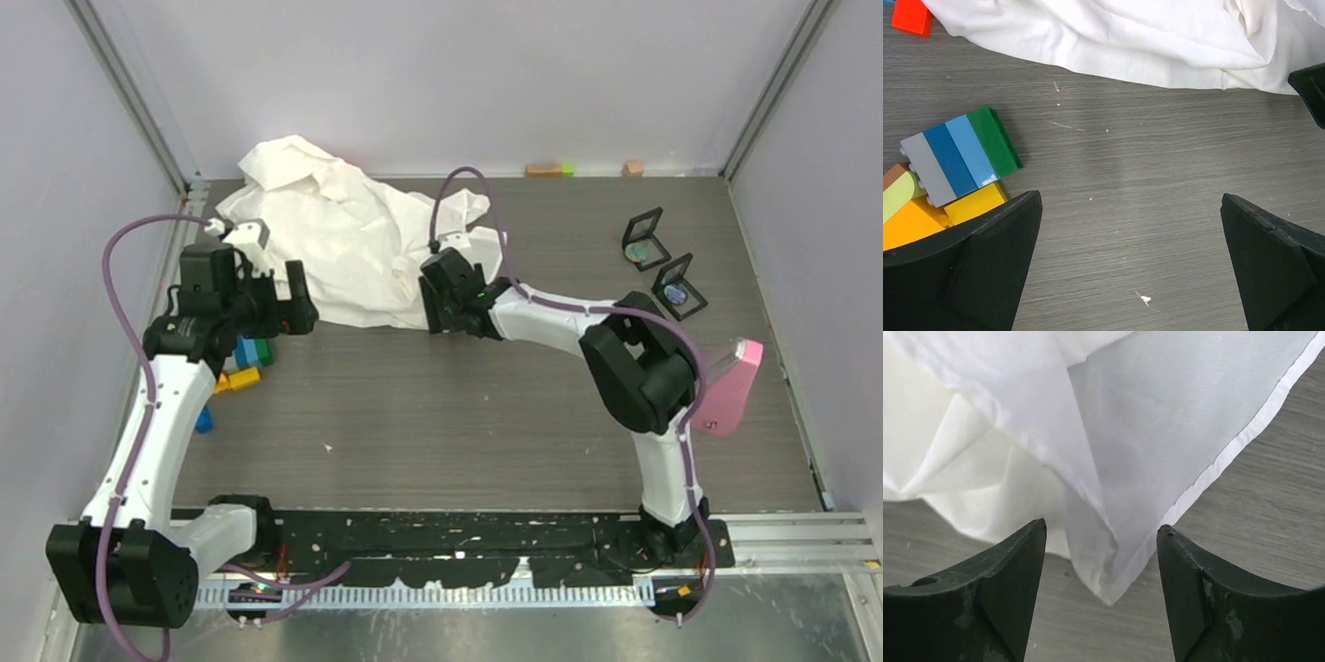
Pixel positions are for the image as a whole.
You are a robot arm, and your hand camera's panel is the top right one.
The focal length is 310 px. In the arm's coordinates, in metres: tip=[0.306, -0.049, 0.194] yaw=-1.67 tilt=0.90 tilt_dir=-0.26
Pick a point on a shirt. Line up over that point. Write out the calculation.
Shirt: pixel (1119, 29)
Spot straight below the gripper: (1097, 177)
Error right in the image ≈ 0.014 m
Error up in the image ≈ 0.134 m
Image right, in the arm's axes = (cos(yaw), sin(yaw)) = (cos(-1.67), sin(-1.67)) = (-0.099, -0.995)
Image up, in the arm's axes = (-sin(yaw), cos(yaw)) = (0.995, -0.099)
Move = error right × image right + error up × image up = 0.014 × (-0.099, -0.995) + 0.134 × (0.995, -0.099) = (0.132, -0.027) m
Target = tip + move = (0.306, -0.049) + (0.132, -0.027) = (0.438, -0.076) m
Length of the move = √(0.132² + (-0.027)²) = 0.135 m
Lined up already (within 0.02 m)? 0.135 ≥ 0.02, so no
